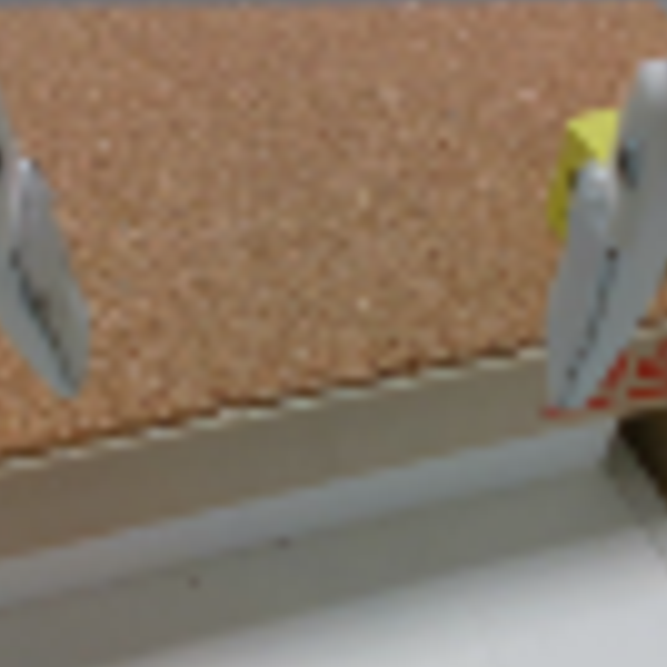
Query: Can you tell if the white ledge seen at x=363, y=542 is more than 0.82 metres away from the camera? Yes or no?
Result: No
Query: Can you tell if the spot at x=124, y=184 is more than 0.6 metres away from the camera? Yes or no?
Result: No
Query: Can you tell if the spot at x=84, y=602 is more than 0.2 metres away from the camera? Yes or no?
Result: Yes
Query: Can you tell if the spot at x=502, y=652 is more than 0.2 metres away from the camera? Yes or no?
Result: Yes
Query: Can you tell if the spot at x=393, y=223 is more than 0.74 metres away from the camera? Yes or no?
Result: No
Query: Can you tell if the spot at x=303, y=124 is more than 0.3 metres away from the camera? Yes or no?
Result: Yes
